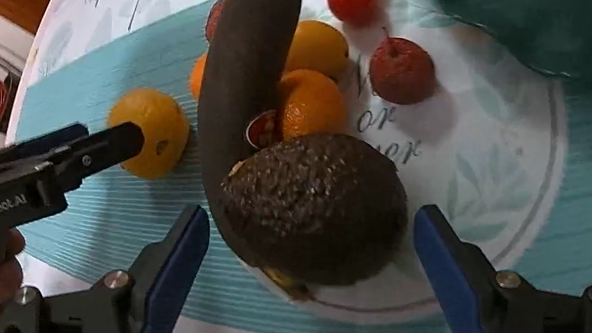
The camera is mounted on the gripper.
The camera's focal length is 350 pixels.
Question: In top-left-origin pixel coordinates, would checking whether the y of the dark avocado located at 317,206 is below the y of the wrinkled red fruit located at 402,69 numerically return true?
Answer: no

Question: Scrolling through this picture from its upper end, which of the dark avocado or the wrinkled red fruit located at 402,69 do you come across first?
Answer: the wrinkled red fruit

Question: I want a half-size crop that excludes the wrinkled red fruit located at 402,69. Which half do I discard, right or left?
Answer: right

